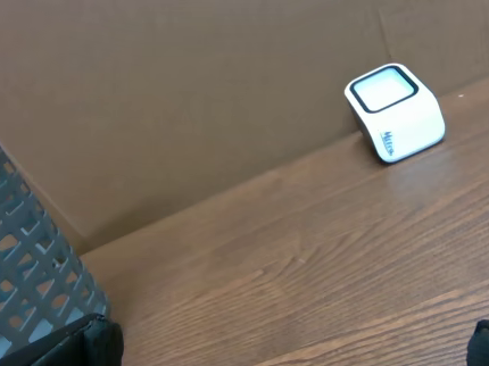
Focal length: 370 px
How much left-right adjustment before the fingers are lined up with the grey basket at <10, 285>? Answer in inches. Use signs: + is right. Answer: -9.2
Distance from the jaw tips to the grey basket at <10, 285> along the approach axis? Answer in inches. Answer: 6.8
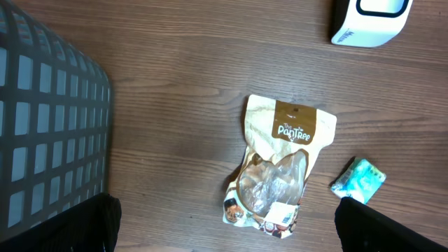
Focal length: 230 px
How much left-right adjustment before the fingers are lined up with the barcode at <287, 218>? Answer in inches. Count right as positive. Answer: 4.0
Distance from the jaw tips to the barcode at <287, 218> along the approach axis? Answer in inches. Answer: 7.8
